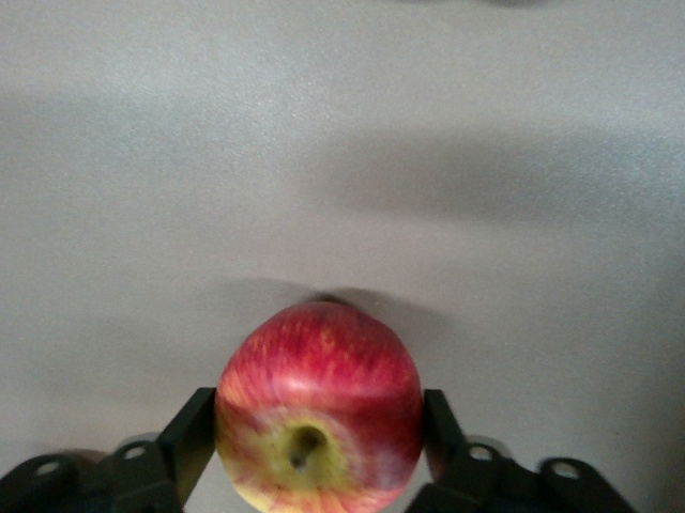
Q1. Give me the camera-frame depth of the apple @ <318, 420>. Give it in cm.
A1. Approximately 12.3 cm.

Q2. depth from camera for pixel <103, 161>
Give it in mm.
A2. Approximately 173 mm.

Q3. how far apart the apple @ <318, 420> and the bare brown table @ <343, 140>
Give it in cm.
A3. Approximately 10.2 cm.

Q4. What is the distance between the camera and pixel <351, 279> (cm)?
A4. Approximately 17.7 cm.

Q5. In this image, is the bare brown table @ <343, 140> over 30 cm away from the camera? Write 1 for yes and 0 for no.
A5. 0

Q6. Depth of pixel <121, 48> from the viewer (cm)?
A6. Approximately 15.9 cm.

